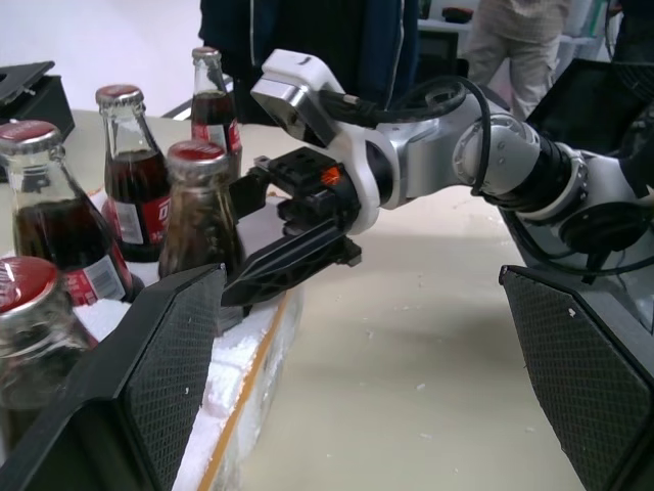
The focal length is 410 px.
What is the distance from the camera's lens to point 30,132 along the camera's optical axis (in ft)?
0.633

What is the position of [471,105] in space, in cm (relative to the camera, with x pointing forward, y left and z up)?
(27.0, -9.8, 9.4)

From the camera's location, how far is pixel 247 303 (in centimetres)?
20.8

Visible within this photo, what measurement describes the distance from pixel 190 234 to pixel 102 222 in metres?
0.075

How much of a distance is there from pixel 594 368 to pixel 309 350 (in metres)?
0.267

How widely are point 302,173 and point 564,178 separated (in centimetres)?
20.5

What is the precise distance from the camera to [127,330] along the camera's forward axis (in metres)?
0.066

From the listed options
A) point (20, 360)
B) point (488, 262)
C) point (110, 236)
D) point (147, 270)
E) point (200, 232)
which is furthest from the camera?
point (488, 262)

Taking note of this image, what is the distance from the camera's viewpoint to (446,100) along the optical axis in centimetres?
26.0

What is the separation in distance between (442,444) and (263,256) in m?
0.178

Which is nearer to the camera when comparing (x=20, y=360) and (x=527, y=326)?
(x=527, y=326)

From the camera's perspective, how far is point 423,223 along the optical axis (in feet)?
1.599

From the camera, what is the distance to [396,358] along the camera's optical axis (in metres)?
0.320

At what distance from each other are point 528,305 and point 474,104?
21.9 centimetres

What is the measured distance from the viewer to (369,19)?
2.698ft

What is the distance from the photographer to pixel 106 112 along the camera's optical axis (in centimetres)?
25.6

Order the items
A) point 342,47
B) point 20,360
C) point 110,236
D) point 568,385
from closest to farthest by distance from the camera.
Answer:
1. point 568,385
2. point 20,360
3. point 110,236
4. point 342,47

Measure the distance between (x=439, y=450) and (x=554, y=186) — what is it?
0.209m

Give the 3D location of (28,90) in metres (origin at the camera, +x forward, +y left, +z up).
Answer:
(0.538, 0.396, 0.208)

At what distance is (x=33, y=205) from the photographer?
20.2 centimetres

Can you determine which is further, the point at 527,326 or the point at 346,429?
the point at 346,429

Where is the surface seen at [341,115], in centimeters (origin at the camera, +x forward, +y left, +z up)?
(22.3, -0.9, 7.2)

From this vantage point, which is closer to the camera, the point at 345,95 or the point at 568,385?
the point at 568,385
